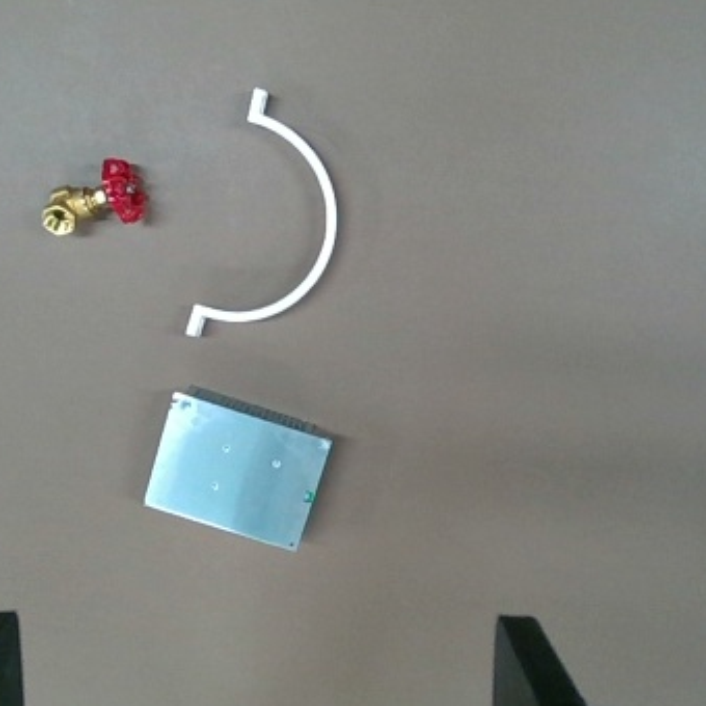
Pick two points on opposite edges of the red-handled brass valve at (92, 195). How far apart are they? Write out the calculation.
True size ~ 7.3 cm
Edges: (49, 204), (139, 187)
Size in the image = sqrt((139 - 49)**2 + (204 - 187)**2) = 92 px
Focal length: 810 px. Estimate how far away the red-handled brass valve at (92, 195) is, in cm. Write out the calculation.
Depth = focal length * true size / size in the image = 810 * 7.3 / 92 = 64.3 cm
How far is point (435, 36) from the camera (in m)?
0.61
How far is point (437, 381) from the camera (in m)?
0.66
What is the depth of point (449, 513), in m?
0.68
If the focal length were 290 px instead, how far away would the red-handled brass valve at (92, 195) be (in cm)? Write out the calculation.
Depth = focal length * true size / size in the image = 290 * 7.3 / 92 = 23.0 cm
